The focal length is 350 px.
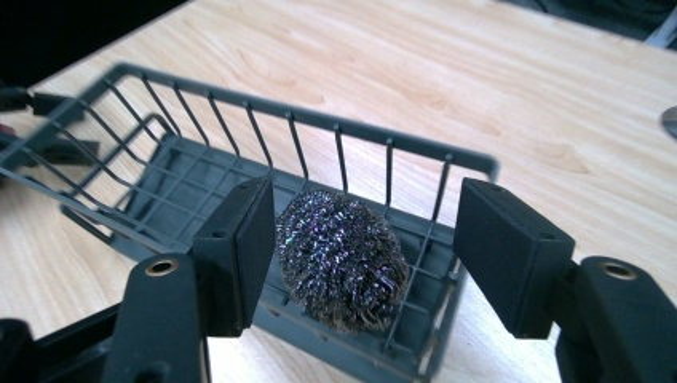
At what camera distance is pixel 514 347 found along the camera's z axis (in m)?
0.19

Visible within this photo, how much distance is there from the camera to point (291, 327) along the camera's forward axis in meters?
0.20

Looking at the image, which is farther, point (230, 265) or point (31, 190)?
point (31, 190)

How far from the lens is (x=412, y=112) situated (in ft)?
1.00

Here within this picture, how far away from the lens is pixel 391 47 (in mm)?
363

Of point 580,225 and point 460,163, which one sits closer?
point 460,163

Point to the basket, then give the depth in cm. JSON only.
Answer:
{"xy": [304, 120], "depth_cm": 17.5}

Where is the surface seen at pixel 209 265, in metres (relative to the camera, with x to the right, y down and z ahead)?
(-0.027, 0.015, 0.072)

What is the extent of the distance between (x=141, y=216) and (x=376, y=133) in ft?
0.58

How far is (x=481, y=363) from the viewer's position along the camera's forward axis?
19.1 cm

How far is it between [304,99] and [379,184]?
122 millimetres

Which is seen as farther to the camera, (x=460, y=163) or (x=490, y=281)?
(x=460, y=163)

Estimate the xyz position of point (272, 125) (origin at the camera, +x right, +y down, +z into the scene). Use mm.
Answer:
(-60, -60, 317)

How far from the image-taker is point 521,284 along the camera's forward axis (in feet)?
0.24

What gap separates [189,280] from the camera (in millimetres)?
63

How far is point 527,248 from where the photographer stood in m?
0.07

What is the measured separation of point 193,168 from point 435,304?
184 mm

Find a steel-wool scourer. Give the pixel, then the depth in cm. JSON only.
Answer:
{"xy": [344, 259], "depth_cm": 13.0}

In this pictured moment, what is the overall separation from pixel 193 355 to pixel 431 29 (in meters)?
0.40
